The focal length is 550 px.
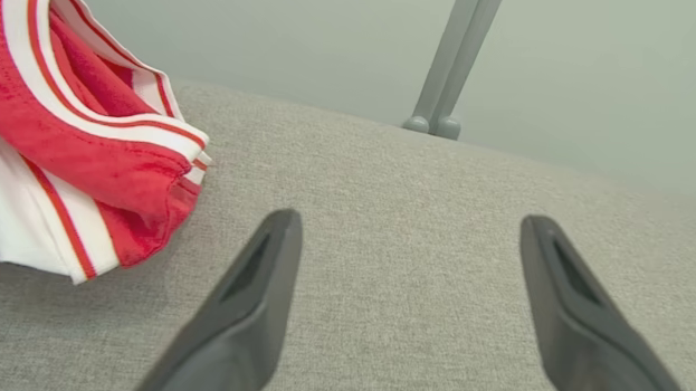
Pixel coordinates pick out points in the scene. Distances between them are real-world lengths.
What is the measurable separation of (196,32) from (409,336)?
55.1 cm

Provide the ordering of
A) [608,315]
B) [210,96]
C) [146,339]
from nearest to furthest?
[608,315] < [146,339] < [210,96]

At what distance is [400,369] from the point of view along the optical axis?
246 millimetres

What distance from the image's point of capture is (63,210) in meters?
0.212

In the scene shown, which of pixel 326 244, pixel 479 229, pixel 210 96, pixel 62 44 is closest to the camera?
pixel 62 44

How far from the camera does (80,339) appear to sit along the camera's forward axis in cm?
21.9

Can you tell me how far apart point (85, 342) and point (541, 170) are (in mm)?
384

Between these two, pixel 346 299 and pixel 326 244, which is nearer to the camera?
pixel 346 299

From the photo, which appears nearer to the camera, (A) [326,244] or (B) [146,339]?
(B) [146,339]

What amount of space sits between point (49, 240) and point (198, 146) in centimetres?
6.5

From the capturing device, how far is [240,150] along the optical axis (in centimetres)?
35.5

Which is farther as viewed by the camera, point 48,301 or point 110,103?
point 110,103

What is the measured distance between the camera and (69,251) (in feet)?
0.669

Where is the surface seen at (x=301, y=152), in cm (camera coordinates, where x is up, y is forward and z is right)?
(2.9, 37.5, -3.2)

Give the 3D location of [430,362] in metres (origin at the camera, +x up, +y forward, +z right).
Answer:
(-0.079, 0.252, 0.038)

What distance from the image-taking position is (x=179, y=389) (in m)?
0.067

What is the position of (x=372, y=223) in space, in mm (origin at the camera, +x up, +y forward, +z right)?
(-17, 326, 14)

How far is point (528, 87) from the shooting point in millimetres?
804

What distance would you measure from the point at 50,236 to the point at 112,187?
2.8cm

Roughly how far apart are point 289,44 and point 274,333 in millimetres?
666

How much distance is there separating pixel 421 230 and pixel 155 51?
50.5 centimetres

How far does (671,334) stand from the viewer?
1.046ft

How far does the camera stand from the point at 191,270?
0.853 feet
